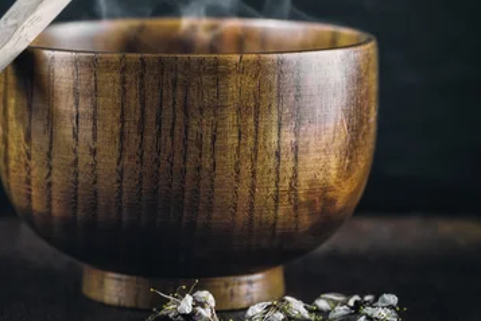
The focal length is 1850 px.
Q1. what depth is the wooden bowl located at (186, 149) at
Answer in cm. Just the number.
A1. 55

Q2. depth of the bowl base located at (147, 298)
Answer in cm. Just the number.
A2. 58

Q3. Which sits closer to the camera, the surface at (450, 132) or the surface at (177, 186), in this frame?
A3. surface at (177, 186)

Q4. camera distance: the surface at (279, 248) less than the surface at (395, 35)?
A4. yes

